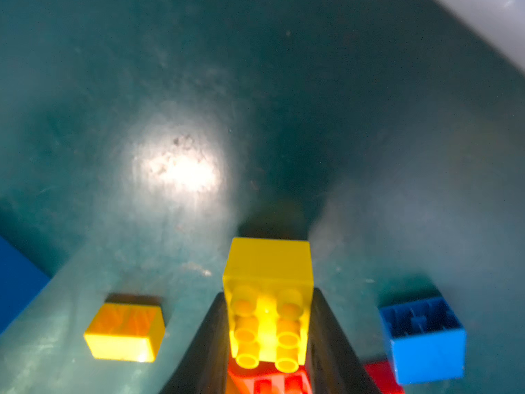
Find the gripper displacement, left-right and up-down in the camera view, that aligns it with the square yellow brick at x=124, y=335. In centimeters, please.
6.5 cm left, 2.3 cm down
